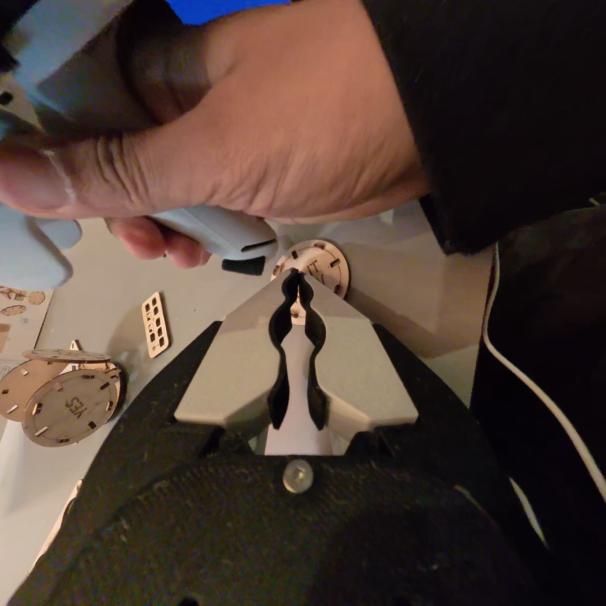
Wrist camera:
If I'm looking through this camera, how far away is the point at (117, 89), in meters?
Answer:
The depth is 0.067 meters.
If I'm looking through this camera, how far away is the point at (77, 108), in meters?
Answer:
The depth is 0.064 meters.
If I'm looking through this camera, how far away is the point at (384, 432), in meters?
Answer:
The depth is 0.062 meters.
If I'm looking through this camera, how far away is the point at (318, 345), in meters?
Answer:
The depth is 0.101 meters.
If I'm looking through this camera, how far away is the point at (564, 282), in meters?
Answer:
The depth is 0.100 meters.
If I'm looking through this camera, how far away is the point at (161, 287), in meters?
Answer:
The depth is 0.226 meters.
